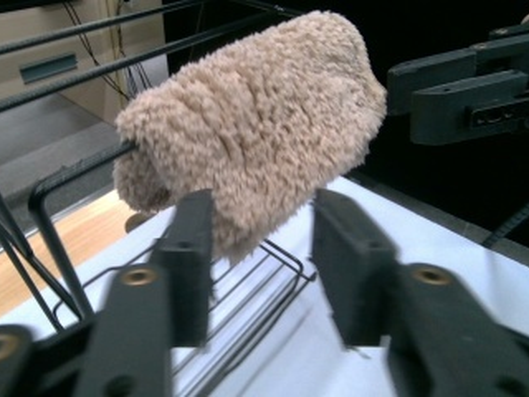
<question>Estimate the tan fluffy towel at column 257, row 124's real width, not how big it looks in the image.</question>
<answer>7.2 cm</answer>
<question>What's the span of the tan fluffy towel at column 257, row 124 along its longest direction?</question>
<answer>12.7 cm</answer>
